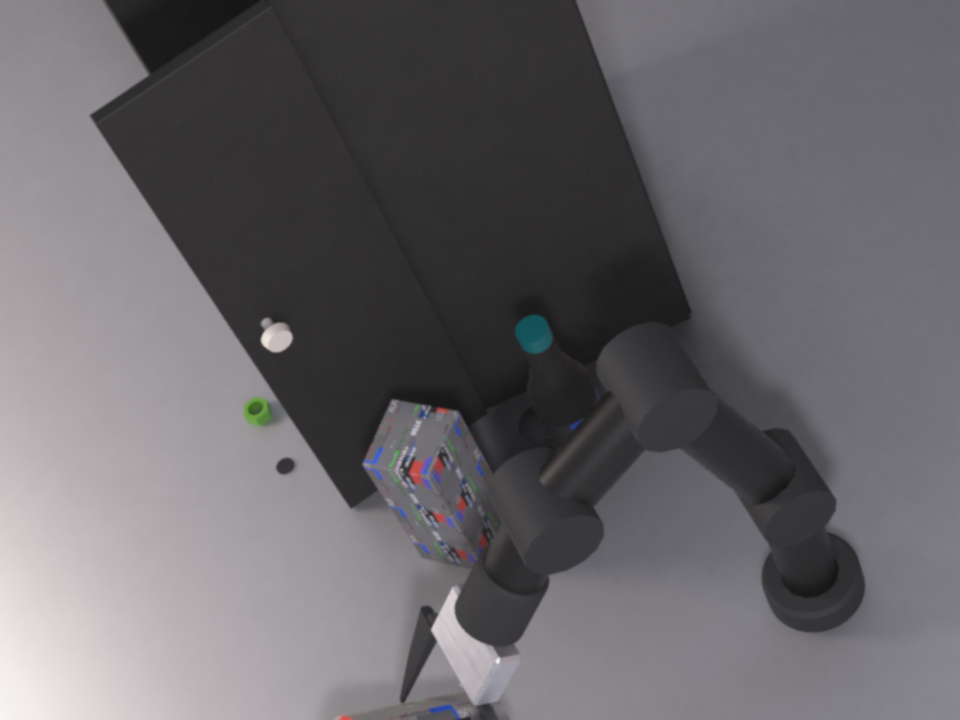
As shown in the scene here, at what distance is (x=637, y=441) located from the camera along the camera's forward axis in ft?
5.533

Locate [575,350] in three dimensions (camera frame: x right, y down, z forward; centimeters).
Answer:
(9.5, -0.9, 221.6)

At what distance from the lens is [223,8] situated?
217.6 centimetres

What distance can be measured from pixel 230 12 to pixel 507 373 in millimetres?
446

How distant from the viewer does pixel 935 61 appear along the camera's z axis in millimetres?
2326

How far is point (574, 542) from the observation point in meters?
1.735

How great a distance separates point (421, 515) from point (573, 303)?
26.0 centimetres

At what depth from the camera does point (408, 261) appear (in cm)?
204.4

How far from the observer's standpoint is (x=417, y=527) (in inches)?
82.81

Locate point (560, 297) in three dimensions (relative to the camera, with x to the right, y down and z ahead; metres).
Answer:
(0.077, -0.060, 2.148)

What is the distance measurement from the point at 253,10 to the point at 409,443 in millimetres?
450

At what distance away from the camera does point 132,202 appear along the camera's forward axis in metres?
2.551

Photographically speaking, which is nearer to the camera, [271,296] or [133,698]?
[271,296]

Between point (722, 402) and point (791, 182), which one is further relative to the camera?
point (791, 182)

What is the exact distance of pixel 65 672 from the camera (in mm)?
2213

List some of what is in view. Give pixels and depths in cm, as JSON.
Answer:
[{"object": "nut", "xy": [255, 406], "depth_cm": 232.4}]

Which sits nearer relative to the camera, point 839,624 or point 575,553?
point 575,553

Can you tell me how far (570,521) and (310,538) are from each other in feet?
1.840
